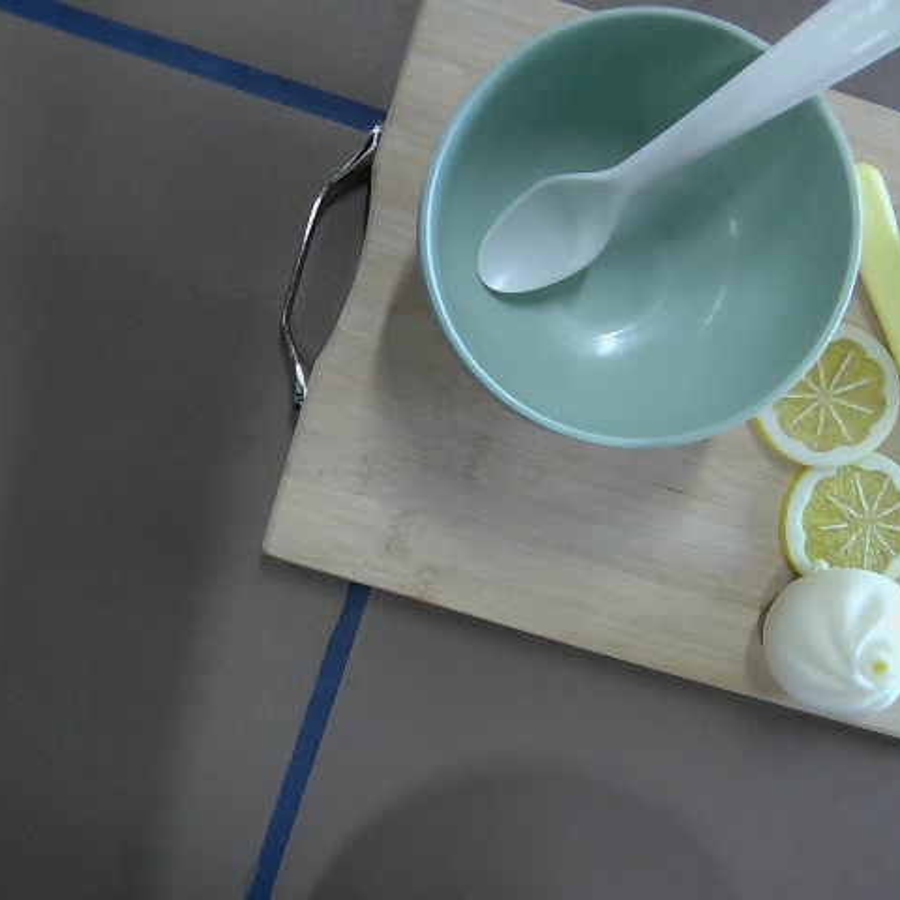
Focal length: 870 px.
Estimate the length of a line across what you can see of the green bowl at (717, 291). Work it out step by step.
True size ~ 13.5 cm
Edge pixels: (485, 78), (796, 380)
Apparent size = sqrt((796 - 485)**2 + (380 - 78)**2) = 434 px
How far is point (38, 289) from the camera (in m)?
0.345
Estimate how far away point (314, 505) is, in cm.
34.6
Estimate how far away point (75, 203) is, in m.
0.343
